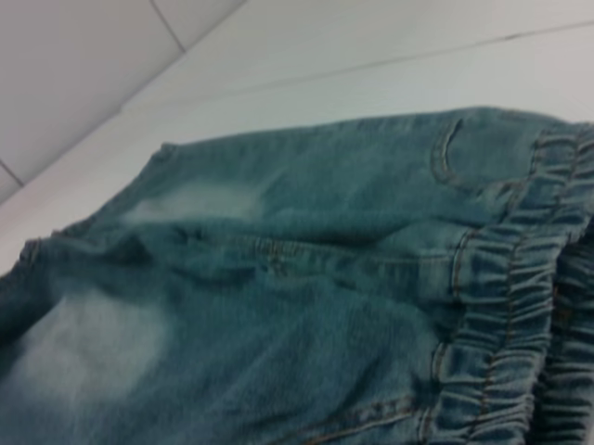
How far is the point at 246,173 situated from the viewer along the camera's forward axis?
512 mm

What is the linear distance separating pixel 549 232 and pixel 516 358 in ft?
0.23

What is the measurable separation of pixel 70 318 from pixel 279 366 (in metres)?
0.23

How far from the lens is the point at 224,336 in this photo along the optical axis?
0.34m

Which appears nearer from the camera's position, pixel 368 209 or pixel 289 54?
pixel 368 209

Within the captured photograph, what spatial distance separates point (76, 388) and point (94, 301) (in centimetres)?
8.6

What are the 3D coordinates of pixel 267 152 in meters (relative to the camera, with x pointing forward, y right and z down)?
(0.518, -0.032, -0.066)

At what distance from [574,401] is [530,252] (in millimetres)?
72

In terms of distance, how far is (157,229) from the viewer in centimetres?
42.6

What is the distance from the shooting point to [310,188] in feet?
1.39

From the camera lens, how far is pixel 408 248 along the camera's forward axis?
30.4 centimetres

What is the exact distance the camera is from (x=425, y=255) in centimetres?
29.4

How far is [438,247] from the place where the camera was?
29.1 centimetres

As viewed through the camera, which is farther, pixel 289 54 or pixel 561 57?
pixel 289 54

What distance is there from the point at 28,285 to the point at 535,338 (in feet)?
1.39

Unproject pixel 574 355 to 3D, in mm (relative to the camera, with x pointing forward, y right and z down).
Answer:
(229, 110, 53)

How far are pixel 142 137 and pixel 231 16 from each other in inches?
17.60

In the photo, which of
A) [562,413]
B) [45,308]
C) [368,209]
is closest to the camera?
[562,413]

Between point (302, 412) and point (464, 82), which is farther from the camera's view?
point (464, 82)

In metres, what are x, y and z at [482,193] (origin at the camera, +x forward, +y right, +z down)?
(0.322, 0.102, -0.017)

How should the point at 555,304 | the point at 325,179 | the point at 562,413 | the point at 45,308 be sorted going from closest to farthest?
the point at 562,413 < the point at 555,304 < the point at 325,179 < the point at 45,308

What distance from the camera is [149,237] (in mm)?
422

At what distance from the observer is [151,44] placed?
101.2 cm
